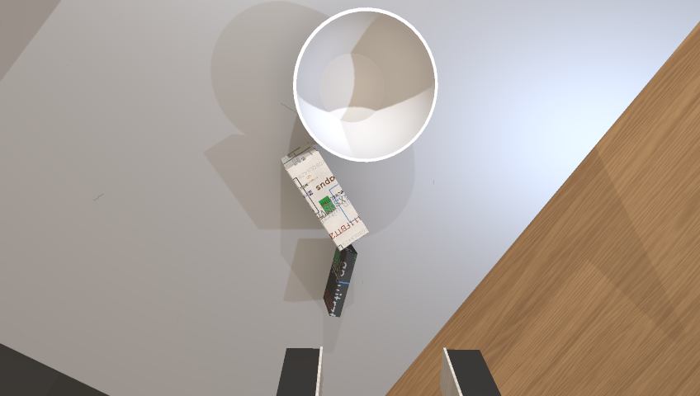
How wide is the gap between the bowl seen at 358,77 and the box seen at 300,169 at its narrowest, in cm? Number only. 0.4
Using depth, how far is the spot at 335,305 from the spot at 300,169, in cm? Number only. 14.0
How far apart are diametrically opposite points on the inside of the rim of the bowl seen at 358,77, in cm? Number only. 11.4
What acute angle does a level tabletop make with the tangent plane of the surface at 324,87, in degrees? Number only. 0
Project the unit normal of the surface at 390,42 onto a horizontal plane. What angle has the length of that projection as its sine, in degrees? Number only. 60
